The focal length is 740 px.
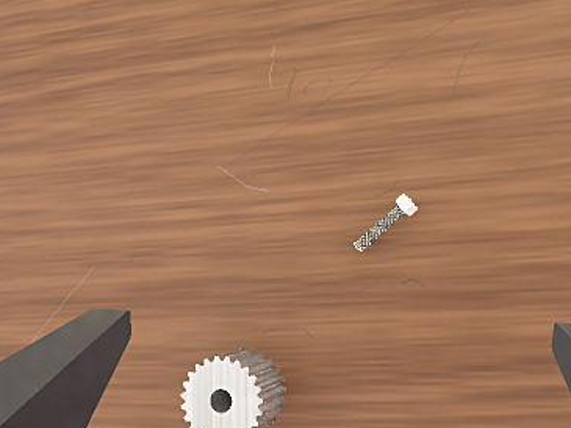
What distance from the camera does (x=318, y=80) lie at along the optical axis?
0.195m

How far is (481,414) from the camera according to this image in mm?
175

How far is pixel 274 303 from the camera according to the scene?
0.639 feet

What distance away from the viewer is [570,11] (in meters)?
0.174

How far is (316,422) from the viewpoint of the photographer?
0.189 m

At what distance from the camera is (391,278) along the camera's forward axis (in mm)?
185

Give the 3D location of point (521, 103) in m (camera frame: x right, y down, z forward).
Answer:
(0.057, -0.027, 0.177)

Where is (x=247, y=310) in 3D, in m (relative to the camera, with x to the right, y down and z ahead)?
(-0.010, 0.025, 0.197)

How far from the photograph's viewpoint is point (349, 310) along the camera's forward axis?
188 millimetres

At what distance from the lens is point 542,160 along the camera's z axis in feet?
0.572

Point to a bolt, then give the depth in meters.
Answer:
(387, 221), 0.183 meters

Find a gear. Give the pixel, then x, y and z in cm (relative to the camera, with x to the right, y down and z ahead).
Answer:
(247, 392), at (-0.9, 4.3, 17.8)
